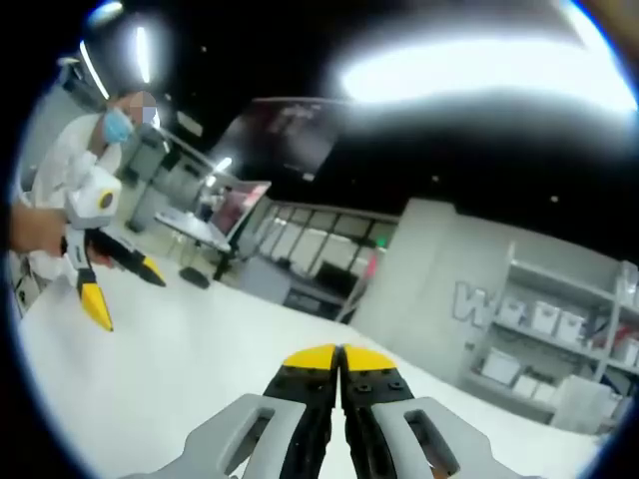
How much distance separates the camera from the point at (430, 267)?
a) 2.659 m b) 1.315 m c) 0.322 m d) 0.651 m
a)
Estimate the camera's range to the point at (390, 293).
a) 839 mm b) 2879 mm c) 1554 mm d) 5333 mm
b)
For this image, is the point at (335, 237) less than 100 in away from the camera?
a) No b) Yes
a)
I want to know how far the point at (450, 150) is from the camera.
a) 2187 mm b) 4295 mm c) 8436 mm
a)
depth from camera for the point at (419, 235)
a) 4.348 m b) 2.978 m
b)
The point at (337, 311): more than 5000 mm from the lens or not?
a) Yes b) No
b)
